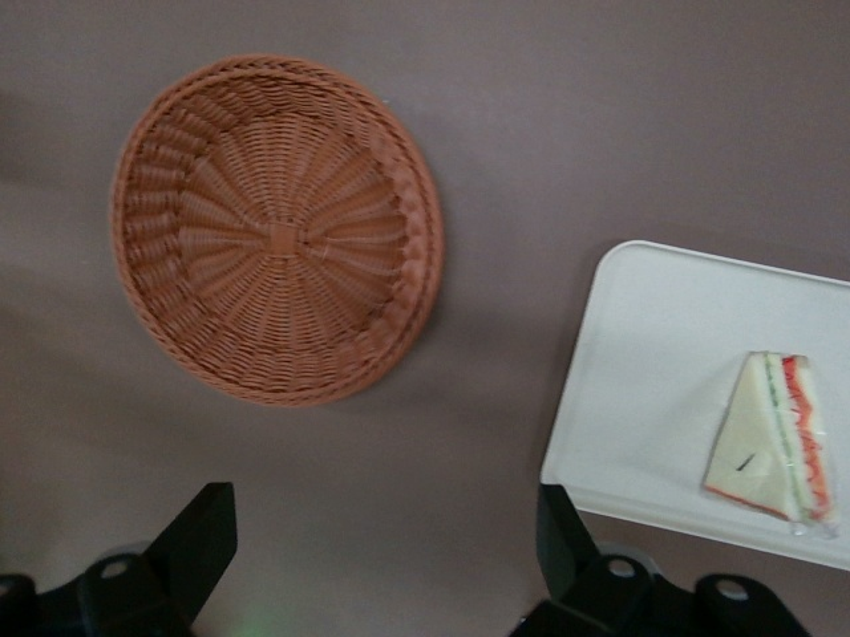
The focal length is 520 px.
Find a sandwich. Give the pixel, then the depth in meters. (Use "none" if it's out of view.)
(777,431), 0.453 m

Where in the image do you see the basket, and how far from the camera (in meters)? (Use "none" if it's out of view.)
(276,228), 0.469 m

